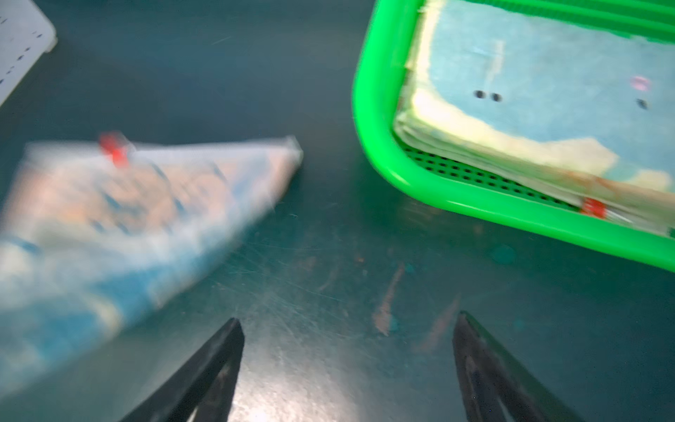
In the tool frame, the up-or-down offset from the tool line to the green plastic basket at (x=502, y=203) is 0.023 m up.
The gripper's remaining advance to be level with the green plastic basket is 0.056 m.
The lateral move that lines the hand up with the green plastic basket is 0.095 m right.
